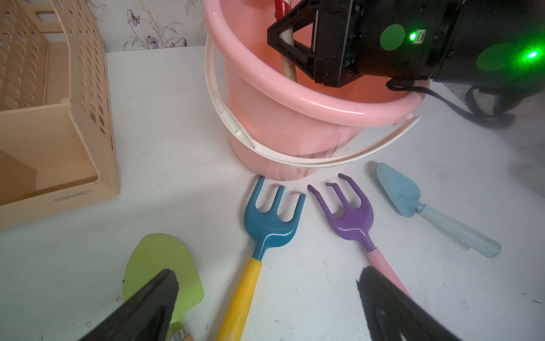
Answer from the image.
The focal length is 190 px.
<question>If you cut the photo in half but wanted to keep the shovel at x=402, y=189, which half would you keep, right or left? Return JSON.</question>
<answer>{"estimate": "right"}</answer>
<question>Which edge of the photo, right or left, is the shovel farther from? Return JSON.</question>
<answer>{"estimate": "left"}</answer>
